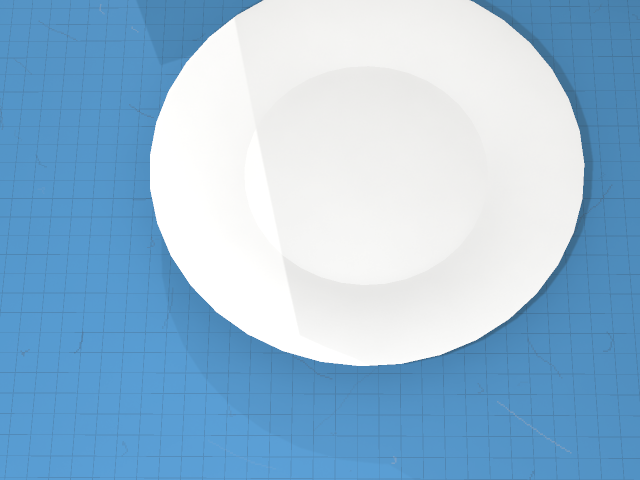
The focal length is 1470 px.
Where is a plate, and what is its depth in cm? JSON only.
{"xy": [366, 175], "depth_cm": 70.8}
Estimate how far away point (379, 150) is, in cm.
71.3
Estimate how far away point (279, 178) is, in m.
0.708
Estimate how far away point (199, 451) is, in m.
0.659
